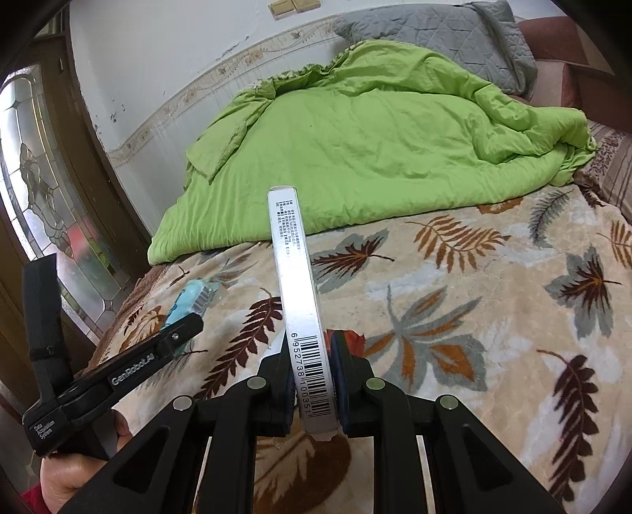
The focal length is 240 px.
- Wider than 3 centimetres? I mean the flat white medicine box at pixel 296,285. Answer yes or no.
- no
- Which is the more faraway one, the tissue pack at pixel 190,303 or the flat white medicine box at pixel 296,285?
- Of the tissue pack at pixel 190,303 and the flat white medicine box at pixel 296,285, the one with the larger depth is the tissue pack.
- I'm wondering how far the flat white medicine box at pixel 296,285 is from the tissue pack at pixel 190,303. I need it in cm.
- Between the tissue pack at pixel 190,303 and the flat white medicine box at pixel 296,285, the distance is 14.4 centimetres.
